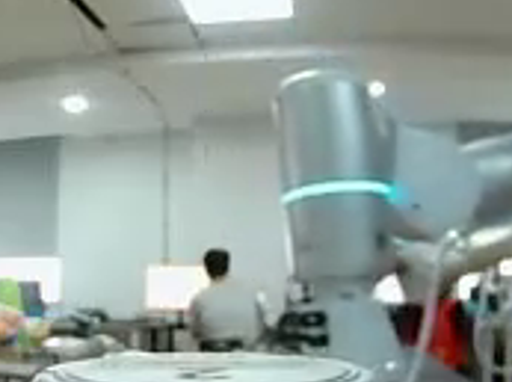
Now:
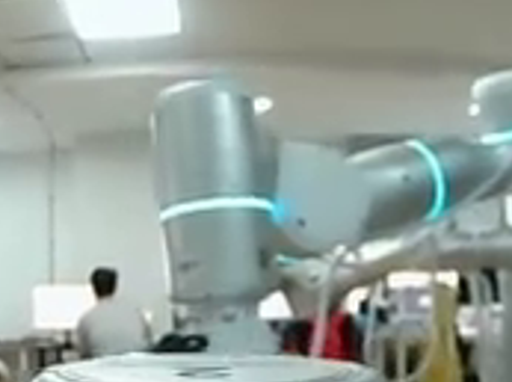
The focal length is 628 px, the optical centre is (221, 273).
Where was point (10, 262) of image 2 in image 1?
[125, 242]
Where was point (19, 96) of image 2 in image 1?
[133, 79]
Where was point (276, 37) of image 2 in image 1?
[388, 20]
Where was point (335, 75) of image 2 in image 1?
[447, 59]
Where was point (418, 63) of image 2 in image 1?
out of view
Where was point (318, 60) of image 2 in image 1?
[429, 44]
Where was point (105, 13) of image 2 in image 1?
out of view
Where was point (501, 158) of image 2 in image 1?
out of view
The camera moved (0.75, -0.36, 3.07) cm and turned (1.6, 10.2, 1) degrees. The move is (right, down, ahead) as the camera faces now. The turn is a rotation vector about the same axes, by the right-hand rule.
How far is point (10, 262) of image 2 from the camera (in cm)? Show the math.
Same point in image 1: (125, 242)
Lens distortion: too large to triangulate
Depth ≈ 497.2 cm
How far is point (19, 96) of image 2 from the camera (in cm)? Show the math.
Same point in image 1: (133, 79)
Lens distortion: too large to triangulate
Depth ≈ 412.2 cm
